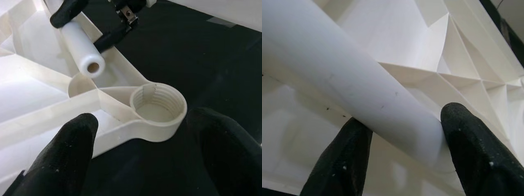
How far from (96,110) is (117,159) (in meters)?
0.062

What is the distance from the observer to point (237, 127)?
0.069m

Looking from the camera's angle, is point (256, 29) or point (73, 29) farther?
point (256, 29)

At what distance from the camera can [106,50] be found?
10.00 inches

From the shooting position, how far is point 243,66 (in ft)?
0.917

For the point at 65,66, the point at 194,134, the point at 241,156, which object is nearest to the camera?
the point at 241,156

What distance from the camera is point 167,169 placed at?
0.578ft

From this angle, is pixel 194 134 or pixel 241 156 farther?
pixel 194 134

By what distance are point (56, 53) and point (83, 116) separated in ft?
0.780

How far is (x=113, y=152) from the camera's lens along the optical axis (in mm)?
185

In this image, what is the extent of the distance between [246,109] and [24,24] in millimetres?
434

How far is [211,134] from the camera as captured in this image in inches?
3.01

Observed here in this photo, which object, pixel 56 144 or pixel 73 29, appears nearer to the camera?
pixel 56 144

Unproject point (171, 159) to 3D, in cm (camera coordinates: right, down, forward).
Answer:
(4.4, 6.7, 18.3)

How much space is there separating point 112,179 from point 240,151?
0.453 feet

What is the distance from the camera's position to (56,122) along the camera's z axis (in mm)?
189

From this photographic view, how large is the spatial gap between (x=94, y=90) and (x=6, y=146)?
106mm

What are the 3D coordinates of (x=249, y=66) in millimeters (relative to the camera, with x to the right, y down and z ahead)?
(200, -54, 280)

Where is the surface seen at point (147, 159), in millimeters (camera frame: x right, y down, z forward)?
(18, 67, 183)

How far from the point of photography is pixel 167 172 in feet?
0.573

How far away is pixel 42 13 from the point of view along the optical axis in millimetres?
384

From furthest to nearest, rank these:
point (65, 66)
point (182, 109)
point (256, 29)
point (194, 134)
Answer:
point (256, 29), point (65, 66), point (182, 109), point (194, 134)

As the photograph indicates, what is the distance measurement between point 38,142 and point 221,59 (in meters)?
0.300
